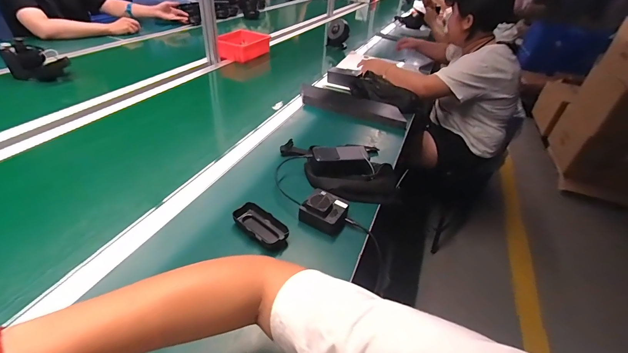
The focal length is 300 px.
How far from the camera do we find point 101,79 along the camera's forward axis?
1377 millimetres

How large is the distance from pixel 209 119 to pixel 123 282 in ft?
2.814

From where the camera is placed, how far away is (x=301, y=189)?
2.150 feet

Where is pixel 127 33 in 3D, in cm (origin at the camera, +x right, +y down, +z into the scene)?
(-88.8, -68.2, 145.5)

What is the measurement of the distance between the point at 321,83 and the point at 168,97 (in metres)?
0.553

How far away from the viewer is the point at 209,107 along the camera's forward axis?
1253 millimetres

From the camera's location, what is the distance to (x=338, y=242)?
574 mm

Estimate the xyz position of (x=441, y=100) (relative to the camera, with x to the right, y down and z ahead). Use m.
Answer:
(0.513, -0.304, 1.225)

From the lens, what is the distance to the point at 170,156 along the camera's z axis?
3.113ft

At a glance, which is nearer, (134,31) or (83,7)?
(134,31)

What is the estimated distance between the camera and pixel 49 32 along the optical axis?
1.293m

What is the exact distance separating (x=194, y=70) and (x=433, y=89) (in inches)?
36.08

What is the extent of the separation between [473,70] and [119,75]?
59.75 inches

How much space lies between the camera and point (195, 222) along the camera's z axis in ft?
1.927

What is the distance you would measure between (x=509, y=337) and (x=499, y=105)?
1.368 m

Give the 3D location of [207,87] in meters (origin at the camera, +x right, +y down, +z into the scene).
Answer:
(-0.439, -0.369, 1.262)

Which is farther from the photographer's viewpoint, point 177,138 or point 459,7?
point 459,7

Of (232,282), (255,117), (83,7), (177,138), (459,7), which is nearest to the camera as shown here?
(232,282)

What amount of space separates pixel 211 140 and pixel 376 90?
65.8 cm

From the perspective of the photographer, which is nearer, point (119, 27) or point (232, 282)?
point (232, 282)

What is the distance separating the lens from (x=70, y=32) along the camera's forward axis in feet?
4.318

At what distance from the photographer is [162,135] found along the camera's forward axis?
3.040 ft

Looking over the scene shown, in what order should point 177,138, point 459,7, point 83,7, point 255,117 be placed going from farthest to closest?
point 83,7, point 255,117, point 459,7, point 177,138
